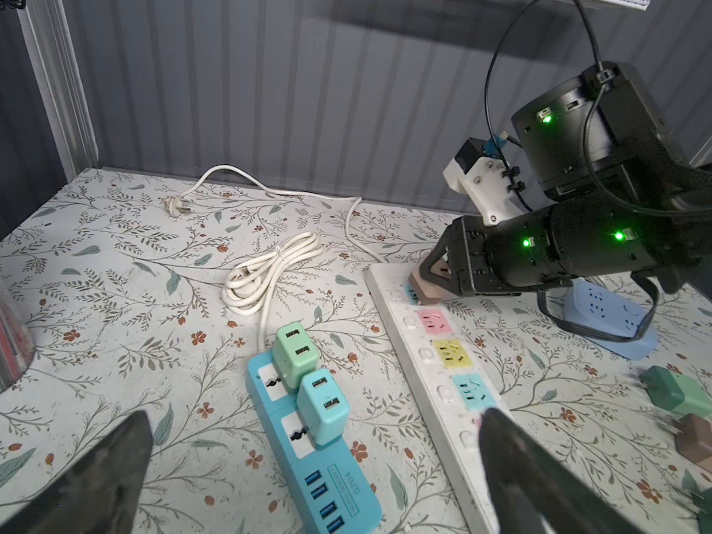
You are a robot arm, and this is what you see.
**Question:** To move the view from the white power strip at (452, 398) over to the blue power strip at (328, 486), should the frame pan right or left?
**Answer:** left

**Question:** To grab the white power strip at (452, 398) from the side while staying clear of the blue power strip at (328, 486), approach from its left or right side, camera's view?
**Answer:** right

